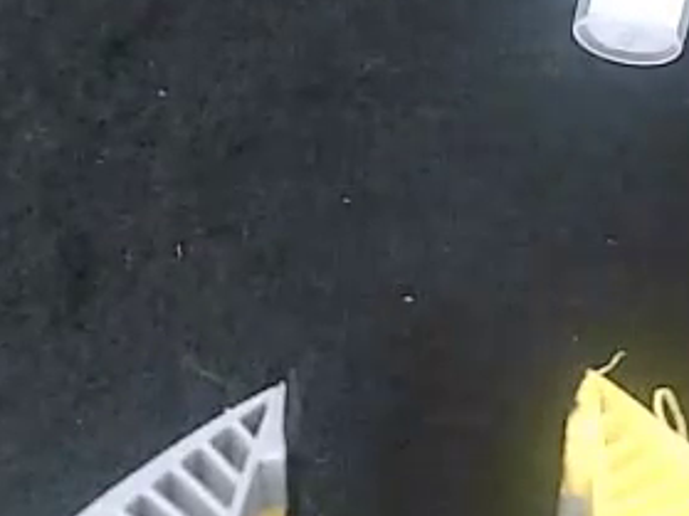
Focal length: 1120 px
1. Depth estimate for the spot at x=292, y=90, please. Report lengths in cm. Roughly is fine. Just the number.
18
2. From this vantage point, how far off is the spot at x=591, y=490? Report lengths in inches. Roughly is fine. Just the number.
5
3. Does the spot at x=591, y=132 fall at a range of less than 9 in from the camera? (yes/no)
yes
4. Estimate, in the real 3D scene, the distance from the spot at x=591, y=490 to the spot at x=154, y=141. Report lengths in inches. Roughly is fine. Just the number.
3
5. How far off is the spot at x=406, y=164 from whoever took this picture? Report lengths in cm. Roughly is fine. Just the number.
18
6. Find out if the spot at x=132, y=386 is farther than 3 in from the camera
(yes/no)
yes
